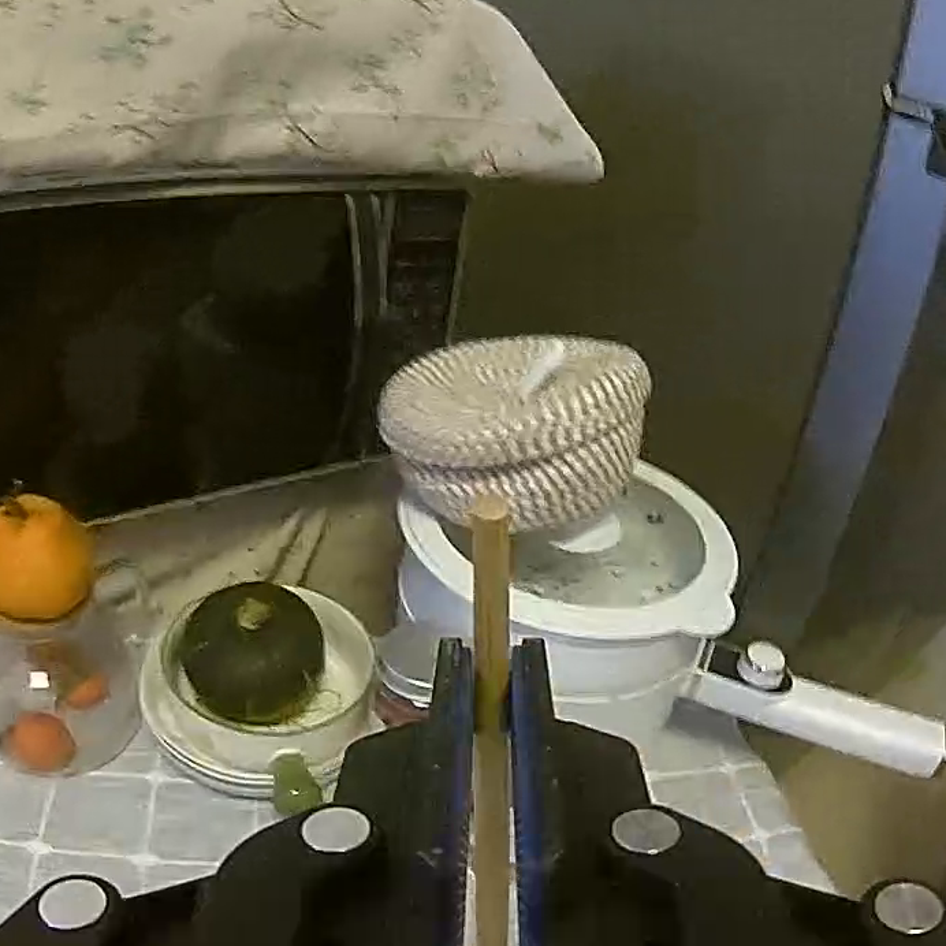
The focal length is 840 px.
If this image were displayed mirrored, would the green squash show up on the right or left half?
Right.
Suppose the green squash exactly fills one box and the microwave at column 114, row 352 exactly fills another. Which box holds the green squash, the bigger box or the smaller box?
The smaller box.
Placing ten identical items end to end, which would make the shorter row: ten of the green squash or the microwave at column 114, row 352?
The green squash.
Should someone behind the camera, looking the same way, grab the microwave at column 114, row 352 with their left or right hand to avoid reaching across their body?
Left.
